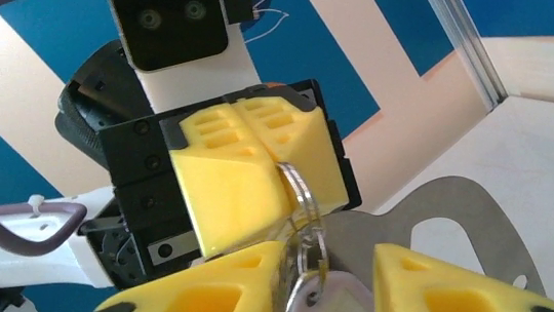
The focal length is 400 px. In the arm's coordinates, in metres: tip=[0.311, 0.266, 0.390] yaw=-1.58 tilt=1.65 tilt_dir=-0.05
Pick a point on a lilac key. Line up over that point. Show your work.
Lilac key: pixel (319, 304)
Going straight down, the gripper lands at: (353, 289)
Gap right in the image ≈ -0.009 m
Gap up in the image ≈ -0.002 m
Image right, in the arm's axes = (cos(yaw), sin(yaw)) = (cos(-1.58), sin(-1.58)) = (-0.009, -1.000)
Image up, in the arm's axes = (-sin(yaw), cos(yaw)) = (1.000, -0.009)
Move = gap right · image right + gap up · image up = -0.009 · (-0.009, -1.000) + (-0.002) · (1.000, -0.009) = (-0.002, 0.009) m
Goal = tip + move = (0.311, 0.266) + (-0.002, 0.009) = (0.309, 0.275) m
Distance to move = √((-0.002)² + 0.009²) = 0.009 m
Lined up before the move (within 0.02 m)? 0.009 < 0.02, so yes
